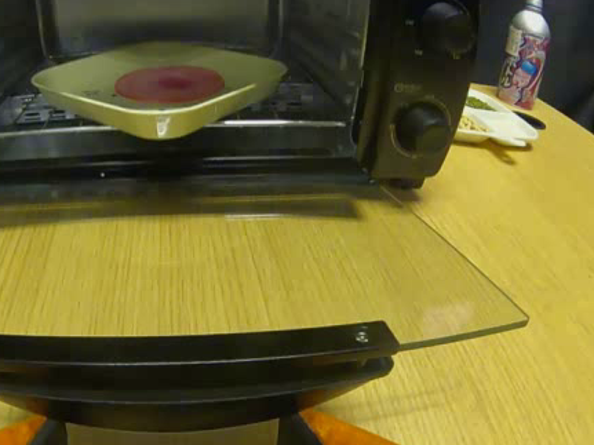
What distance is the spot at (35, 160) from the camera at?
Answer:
8.6 in
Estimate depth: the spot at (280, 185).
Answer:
10.2 in
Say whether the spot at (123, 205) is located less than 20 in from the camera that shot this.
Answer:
Yes
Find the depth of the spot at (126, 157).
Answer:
9.2 in
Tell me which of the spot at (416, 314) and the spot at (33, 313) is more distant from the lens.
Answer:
The spot at (416, 314)
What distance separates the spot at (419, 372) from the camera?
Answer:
7.2 in
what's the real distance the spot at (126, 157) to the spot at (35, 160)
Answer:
2.2 in
